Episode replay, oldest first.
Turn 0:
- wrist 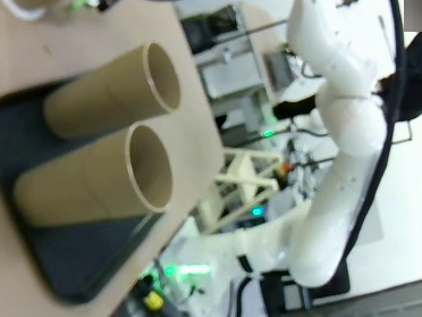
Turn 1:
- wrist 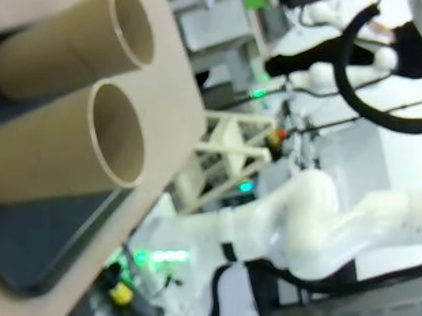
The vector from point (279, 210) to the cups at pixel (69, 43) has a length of 64 cm.
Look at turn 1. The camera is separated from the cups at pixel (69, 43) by 43 cm.
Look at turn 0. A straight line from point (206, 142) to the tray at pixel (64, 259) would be 60 cm long.
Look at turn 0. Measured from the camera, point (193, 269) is 97 cm away.
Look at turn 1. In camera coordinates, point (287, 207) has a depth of 96 cm.
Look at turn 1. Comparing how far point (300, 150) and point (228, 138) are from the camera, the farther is point (300, 150).
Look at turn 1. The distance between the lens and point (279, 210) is 97 cm.
